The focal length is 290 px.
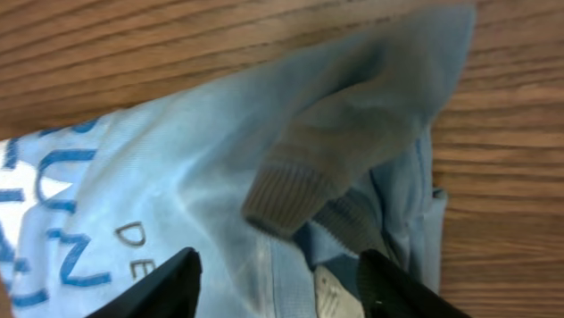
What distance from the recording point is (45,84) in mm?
145

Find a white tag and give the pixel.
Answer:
(334, 291)

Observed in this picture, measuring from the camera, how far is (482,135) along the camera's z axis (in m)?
0.115

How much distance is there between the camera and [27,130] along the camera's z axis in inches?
6.19

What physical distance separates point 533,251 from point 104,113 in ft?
0.686

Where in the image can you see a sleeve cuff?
[290, 189]

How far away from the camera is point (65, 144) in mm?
134

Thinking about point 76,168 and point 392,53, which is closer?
point 392,53

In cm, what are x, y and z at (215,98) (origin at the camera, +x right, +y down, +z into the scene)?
(-2.7, -2.4, 11.5)

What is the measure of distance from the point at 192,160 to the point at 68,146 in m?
0.065

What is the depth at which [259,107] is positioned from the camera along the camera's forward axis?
11.3 centimetres

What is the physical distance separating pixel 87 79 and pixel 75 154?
3.7cm

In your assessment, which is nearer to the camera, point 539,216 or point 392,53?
point 392,53

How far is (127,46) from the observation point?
13.0cm

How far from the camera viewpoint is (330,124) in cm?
9.9

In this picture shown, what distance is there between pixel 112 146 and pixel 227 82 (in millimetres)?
60

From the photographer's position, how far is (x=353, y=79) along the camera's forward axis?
10.2 cm

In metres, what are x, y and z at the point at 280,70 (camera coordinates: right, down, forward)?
(-0.001, -0.034, 0.112)
